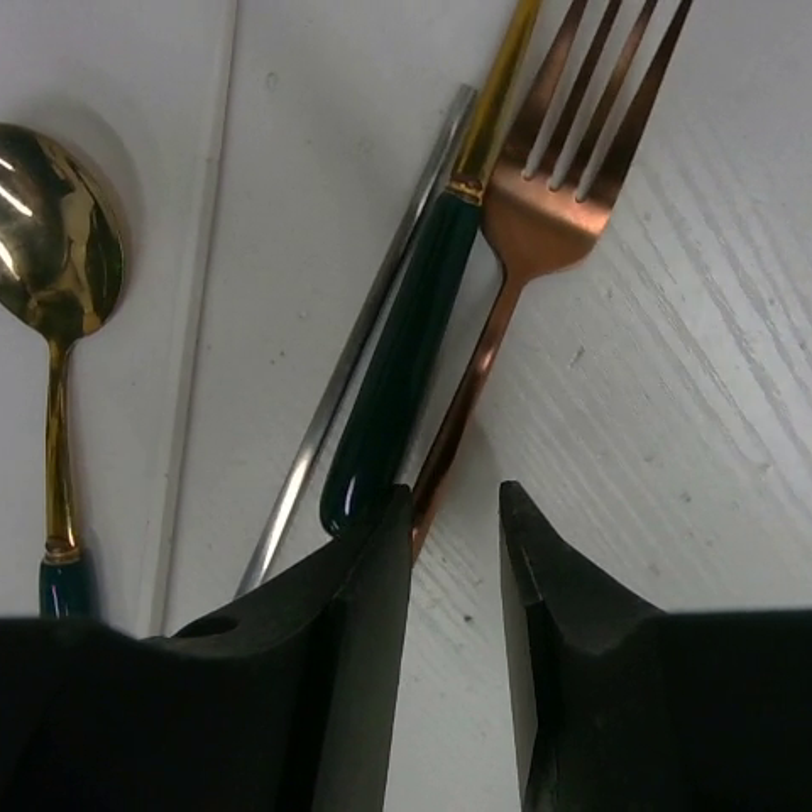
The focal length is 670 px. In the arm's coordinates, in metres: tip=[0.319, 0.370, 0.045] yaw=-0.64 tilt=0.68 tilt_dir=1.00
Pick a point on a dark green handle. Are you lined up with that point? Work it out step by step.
Dark green handle: pixel (403, 373)
Going straight down, the gripper lands at: (460, 479)
Offset right in the picture ≈ -0.012 m
Offset up in the picture ≈ 0.026 m
Picture right, in the arm's axes = (cos(yaw), sin(yaw)) = (cos(-0.64), sin(-0.64)) = (0.802, -0.597)
Picture up, in the arm's axes = (-sin(yaw), cos(yaw)) = (0.597, 0.802)
Move = offset right × picture right + offset up × picture up = -0.012 × (0.802, -0.597) + 0.026 × (0.597, 0.802) = (0.006, 0.028) m
New position = tip + move = (0.319, 0.370) + (0.006, 0.028) = (0.325, 0.398) m
Length of the move = √(0.006² + 0.028²) = 0.029 m
Lined up (within 0.02 m)? 0.029 ≥ 0.02, so no
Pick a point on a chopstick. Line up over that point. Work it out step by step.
Chopstick: pixel (325, 406)
Going straight down, the gripper lands at: (460, 479)
Offset right in the picture ≈ -0.032 m
Offset up in the picture ≈ 0.018 m
Picture right, in the arm's axes = (cos(yaw), sin(yaw)) = (cos(-0.64), sin(-0.64)) = (0.802, -0.597)
Picture up, in the arm's axes = (-sin(yaw), cos(yaw)) = (0.597, 0.802)
Move = offset right × picture right + offset up × picture up = -0.032 × (0.802, -0.597) + 0.018 × (0.597, 0.802) = (-0.015, 0.034) m
New position = tip + move = (0.319, 0.370) + (-0.015, 0.034) = (0.304, 0.404) m
Length of the move = √((-0.015)² + 0.034²) = 0.037 m
Already lined up (within 0.02 m)? 0.037 ≥ 0.02, so no
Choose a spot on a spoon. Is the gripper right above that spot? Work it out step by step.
Spoon: pixel (36, 220)
Going straight down, the gripper lands at: (460, 479)
Offset right in the picture ≈ -0.090 m
Offset up in the picture ≈ 0.061 m
Picture right, in the arm's axes = (cos(yaw), sin(yaw)) = (cos(-0.64), sin(-0.64)) = (0.802, -0.597)
Picture up, in the arm's axes = (-sin(yaw), cos(yaw)) = (0.597, 0.802)
Move = offset right × picture right + offset up × picture up = -0.090 × (0.802, -0.597) + 0.061 × (0.597, 0.802) = (-0.036, 0.103) m
New position = tip + move = (0.319, 0.370) + (-0.036, 0.103) = (0.283, 0.473) m
Length of the move = √((-0.036)² + 0.103²) = 0.109 m
Lined up (within 0.02 m)? 0.109 ≥ 0.02, so no
